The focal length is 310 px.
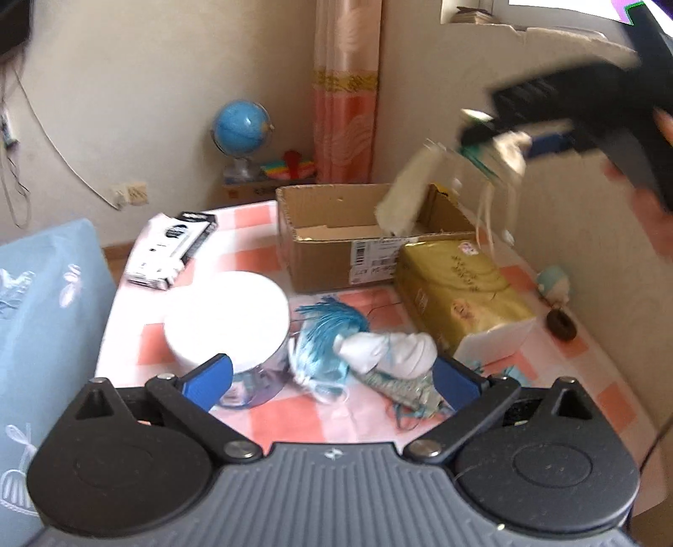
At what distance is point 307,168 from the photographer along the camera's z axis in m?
1.093

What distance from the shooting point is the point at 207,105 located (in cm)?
99.2

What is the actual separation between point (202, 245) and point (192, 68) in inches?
36.68

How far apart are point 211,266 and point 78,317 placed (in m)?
0.516

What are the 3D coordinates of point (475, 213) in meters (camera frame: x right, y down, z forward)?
(0.262, -0.127, 0.528)

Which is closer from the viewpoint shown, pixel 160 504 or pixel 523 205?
pixel 160 504

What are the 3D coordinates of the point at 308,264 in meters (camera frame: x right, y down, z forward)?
(-0.025, -0.019, 0.315)

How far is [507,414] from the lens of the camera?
0.261 feet

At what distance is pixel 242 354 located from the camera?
0.661ft

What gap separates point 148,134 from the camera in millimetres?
975

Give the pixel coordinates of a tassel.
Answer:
[328,333]

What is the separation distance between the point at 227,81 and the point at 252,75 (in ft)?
0.317

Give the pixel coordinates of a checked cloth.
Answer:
(253,219)

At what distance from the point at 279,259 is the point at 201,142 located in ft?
3.192

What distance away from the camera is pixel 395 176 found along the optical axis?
81.1 cm

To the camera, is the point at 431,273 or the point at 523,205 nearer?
the point at 431,273

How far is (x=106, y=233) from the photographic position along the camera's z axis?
45.54 inches

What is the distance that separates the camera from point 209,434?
2.50 inches
